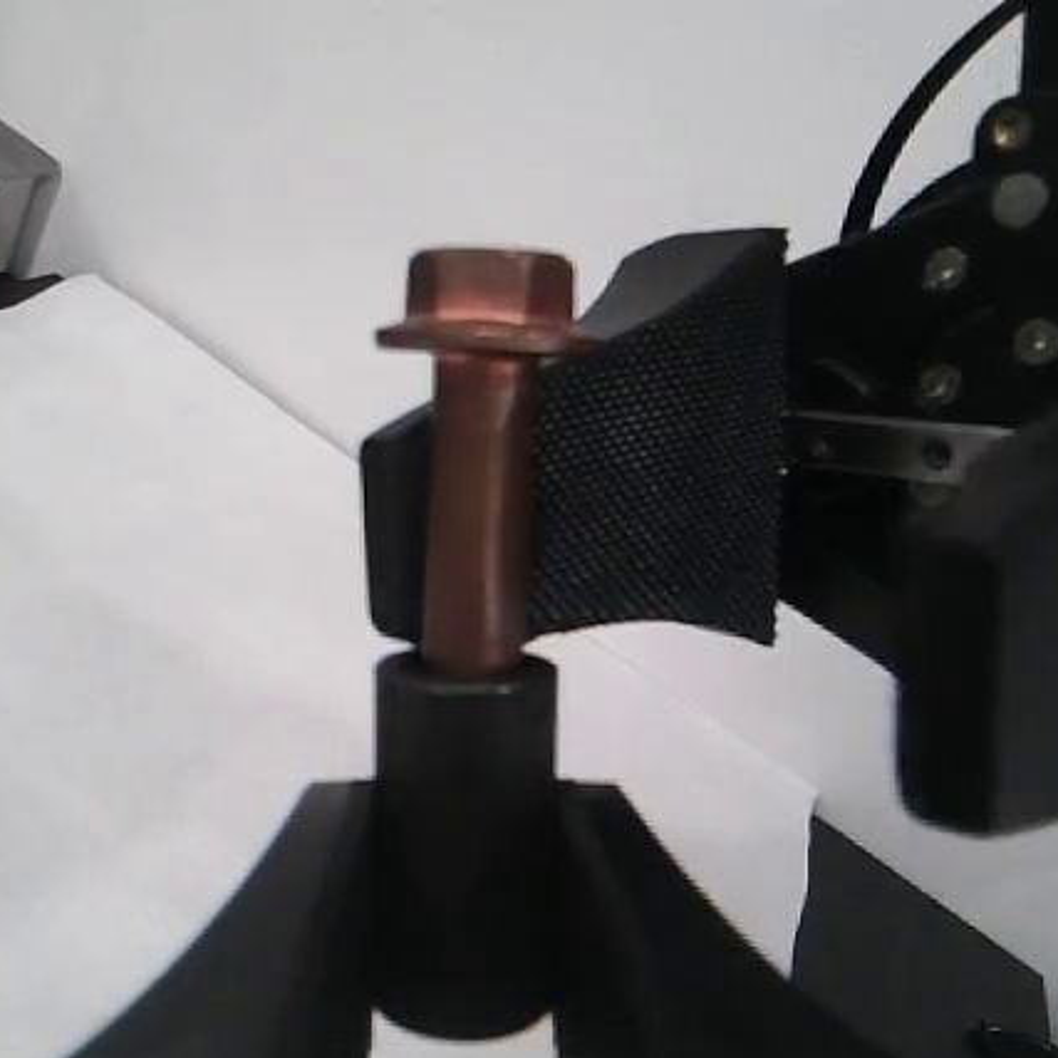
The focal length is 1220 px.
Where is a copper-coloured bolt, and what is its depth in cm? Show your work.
Location: (486, 310)
Edge pixels: (470, 248), (524, 643)
Size in the image = √((524 − 470)² + (643 − 248)²) = 399 px
Physical size ≈ 3.6 cm
Depth = focal length × physical size ÷ size in the image = 1220 × 3.6 ÷ 399 = 11.0 cm
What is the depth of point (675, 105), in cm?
63.1
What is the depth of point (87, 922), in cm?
43.9
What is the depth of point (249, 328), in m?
0.772
